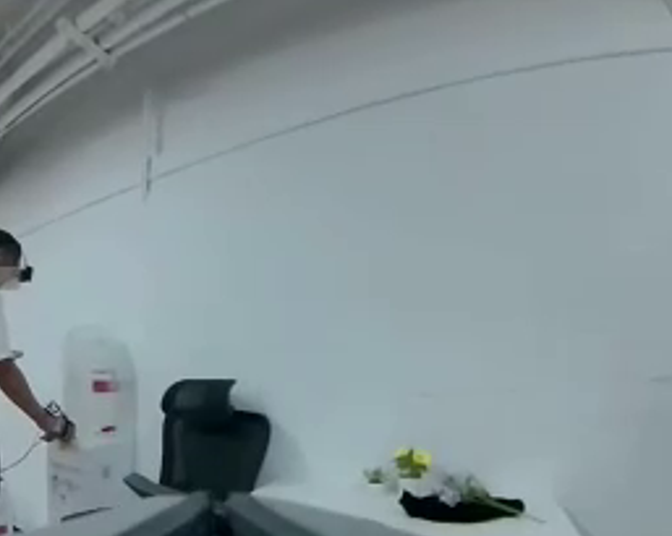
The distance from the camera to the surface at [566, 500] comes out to 3.6 ft.
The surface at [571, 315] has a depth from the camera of 4.1 ft.
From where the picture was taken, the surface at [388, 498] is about 3.8 ft away.
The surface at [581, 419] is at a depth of 3.8 ft.
